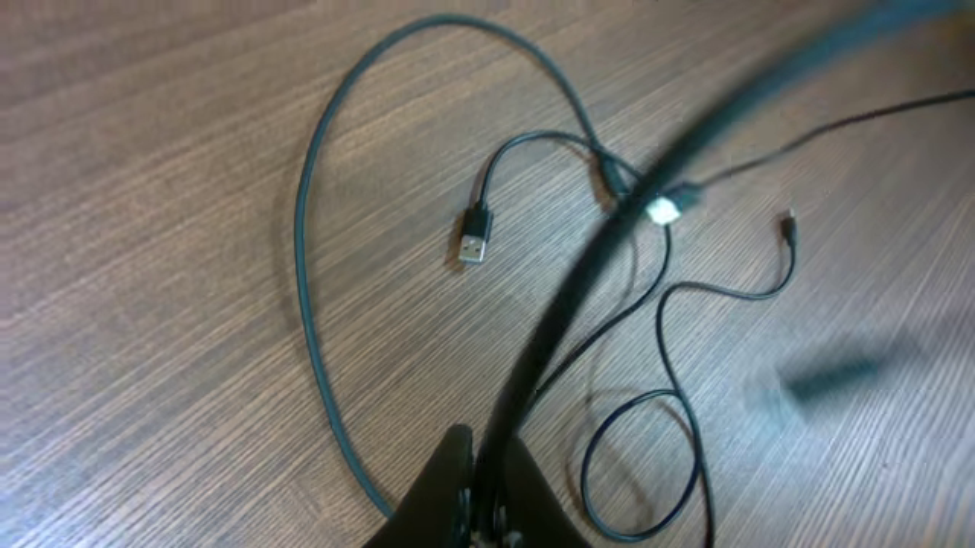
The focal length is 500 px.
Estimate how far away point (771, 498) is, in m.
0.305
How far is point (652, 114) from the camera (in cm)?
34.3
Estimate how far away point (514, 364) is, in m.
0.256
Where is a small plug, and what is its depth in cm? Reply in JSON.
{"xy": [476, 226], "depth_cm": 25.9}
